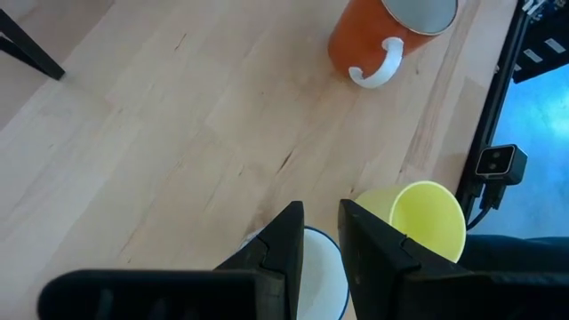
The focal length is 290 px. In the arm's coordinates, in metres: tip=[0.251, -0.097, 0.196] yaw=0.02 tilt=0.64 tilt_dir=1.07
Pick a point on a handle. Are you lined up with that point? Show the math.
Handle: at (392, 44)
Where the gripper would land if lowered vertically: (229, 218)
Gap right in the image ~ 0.125 m
Gap up in the image ~ 0.156 m
Image right, in the arm's axes = (cos(yaw), sin(yaw)) = (cos(0.02), sin(0.02)) = (1.000, 0.020)
Image up, in the arm's axes = (-sin(yaw), cos(yaw)) = (-0.020, 1.000)
Move = gap right * image right + gap up * image up = 0.125 * (1.000, 0.020) + 0.156 * (-0.020, 1.000) = (0.122, 0.159) m
Target = tip + move = (0.251, -0.097) + (0.122, 0.159) = (0.373, 0.062) m
Distance to move = sqrt(0.122**2 + 0.159**2) = 0.200 m
Lined up (within 0.02 m)? 0.200 >= 0.02, so no
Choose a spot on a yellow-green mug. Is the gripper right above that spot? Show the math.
Yellow-green mug: at (418, 205)
Where the gripper would land if lowered vertically: (229, 218)
Gap right in the image ~ 0.182 m
Gap up in the image ~ 0.011 m
Image right, in the arm's axes = (cos(yaw), sin(yaw)) = (cos(0.02), sin(0.02)) = (1.000, 0.020)
Image up, in the arm's axes = (-sin(yaw), cos(yaw)) = (-0.020, 1.000)
Move = gap right * image right + gap up * image up = 0.182 * (1.000, 0.020) + 0.011 * (-0.020, 1.000) = (0.182, 0.015) m
Target = tip + move = (0.251, -0.097) + (0.182, 0.015) = (0.433, -0.082) m
Distance to move = sqrt(0.182**2 + 0.015**2) = 0.183 m
Lined up (within 0.02 m)? 0.183 >= 0.02, so no
